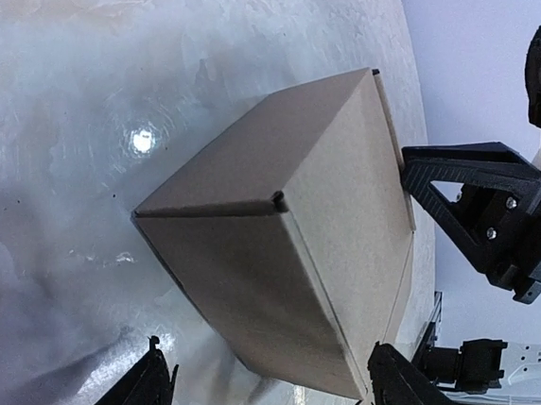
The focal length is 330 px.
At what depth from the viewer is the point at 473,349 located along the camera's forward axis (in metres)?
0.425

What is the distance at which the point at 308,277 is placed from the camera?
0.086m

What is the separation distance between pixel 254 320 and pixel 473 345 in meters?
0.492

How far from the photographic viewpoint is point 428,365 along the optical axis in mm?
455

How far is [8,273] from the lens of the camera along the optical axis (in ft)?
0.245

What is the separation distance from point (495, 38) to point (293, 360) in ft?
2.285

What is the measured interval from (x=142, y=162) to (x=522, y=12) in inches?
29.05

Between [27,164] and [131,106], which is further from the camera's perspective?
[131,106]

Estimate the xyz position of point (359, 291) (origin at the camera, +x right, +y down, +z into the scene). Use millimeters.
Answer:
(31, 31, 112)

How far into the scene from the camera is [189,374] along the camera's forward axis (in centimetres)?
12.6

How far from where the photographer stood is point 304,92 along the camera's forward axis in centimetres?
15.3

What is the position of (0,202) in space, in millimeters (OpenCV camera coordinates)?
(-77, 0, 74)

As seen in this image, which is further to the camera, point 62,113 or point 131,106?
point 131,106

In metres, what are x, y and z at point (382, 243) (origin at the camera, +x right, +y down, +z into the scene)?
(0.047, 0.017, 0.135)

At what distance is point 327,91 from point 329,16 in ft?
0.529

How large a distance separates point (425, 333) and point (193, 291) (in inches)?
21.56

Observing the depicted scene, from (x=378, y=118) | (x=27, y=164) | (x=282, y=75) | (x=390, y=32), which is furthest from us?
(x=390, y=32)

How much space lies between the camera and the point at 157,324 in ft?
0.382

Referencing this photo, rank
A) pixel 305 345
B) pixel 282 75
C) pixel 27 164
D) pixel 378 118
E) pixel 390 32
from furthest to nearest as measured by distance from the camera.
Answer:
pixel 390 32 > pixel 282 75 > pixel 378 118 > pixel 305 345 > pixel 27 164

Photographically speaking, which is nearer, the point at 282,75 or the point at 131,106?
the point at 131,106

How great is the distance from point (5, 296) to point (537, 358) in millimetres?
590

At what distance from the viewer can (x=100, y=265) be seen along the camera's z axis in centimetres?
10.0

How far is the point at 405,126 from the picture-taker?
1.386 feet
